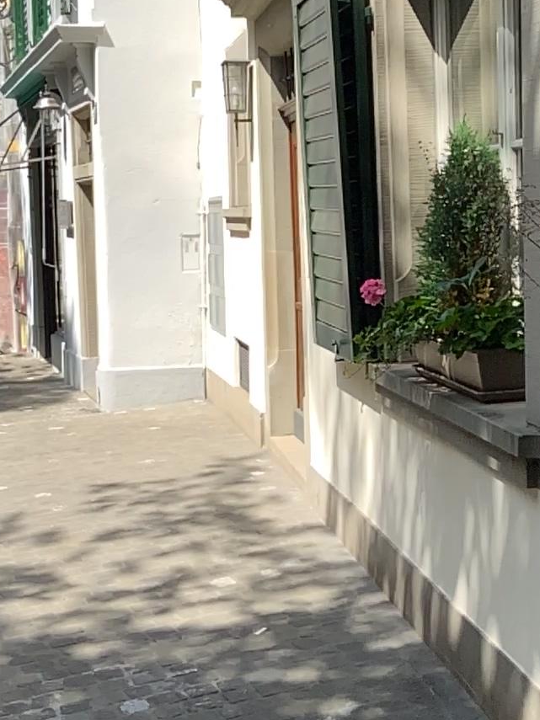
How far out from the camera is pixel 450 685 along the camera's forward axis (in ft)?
13.3

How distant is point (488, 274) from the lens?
3.99 metres

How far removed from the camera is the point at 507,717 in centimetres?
368

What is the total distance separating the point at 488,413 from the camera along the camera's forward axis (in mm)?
3631

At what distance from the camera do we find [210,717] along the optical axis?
3.98m
